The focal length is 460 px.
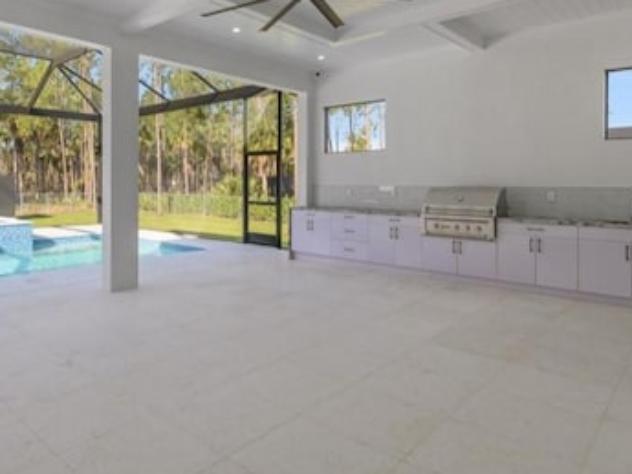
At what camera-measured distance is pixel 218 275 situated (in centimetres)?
612

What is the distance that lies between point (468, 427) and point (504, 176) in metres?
4.52

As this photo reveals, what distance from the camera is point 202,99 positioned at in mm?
8567

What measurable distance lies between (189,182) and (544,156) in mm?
7785

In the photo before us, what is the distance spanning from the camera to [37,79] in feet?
29.7

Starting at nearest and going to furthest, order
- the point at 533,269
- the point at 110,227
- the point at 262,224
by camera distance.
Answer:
the point at 110,227 → the point at 533,269 → the point at 262,224

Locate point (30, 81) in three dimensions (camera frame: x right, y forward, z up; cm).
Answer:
(-660, 926, 359)

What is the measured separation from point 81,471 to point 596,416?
8.70 ft

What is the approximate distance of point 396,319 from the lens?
4.62 metres

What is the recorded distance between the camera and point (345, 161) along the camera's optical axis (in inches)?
308

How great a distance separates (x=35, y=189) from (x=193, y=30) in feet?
31.3

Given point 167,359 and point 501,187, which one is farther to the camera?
point 501,187

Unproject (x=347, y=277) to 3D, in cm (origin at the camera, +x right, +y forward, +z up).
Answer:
(32, 642, -49)

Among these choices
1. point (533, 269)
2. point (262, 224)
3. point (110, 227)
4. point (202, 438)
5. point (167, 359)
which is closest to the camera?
point (202, 438)

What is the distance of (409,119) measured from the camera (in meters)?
7.14

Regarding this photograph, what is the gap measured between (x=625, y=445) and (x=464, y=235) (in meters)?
3.71

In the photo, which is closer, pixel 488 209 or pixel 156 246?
pixel 488 209

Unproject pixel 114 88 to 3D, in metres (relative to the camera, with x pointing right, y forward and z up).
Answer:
(-2.25, 4.69, 1.66)

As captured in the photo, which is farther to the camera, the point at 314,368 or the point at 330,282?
the point at 330,282

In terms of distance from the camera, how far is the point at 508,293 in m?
5.93

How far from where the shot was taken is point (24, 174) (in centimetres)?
1157

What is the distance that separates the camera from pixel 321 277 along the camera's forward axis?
249 inches

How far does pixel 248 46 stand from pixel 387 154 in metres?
2.73
